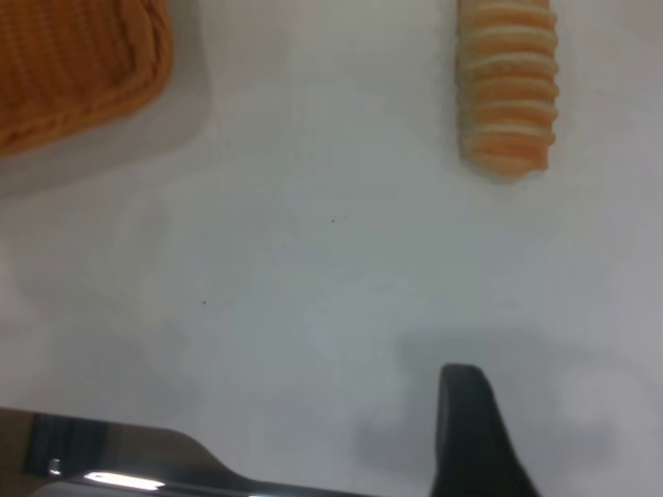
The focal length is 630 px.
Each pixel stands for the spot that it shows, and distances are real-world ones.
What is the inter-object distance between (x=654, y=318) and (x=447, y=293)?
0.132m

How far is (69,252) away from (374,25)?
26.5 cm

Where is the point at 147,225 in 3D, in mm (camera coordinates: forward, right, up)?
(437, -124, 20)

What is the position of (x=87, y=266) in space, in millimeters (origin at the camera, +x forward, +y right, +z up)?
(436, -164, -9)

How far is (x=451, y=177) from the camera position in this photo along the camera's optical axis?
43.0 centimetres

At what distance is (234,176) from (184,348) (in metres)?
0.122

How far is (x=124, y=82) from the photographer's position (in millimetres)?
405

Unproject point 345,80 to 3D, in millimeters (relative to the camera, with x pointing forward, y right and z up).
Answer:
(443, 14, 122)

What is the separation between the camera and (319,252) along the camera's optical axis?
0.428m

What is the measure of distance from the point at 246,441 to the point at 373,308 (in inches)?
4.75

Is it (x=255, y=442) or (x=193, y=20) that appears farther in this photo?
(x=193, y=20)

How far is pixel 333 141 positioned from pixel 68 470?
282mm

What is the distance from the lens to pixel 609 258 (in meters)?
0.416

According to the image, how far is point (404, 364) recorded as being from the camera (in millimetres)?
414

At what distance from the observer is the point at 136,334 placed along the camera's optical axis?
42.7 centimetres

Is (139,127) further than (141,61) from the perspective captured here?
Yes

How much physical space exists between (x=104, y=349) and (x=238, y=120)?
0.597 feet

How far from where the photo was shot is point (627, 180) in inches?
16.63

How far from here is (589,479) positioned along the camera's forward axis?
39.8 centimetres

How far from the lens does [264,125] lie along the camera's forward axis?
1.451ft
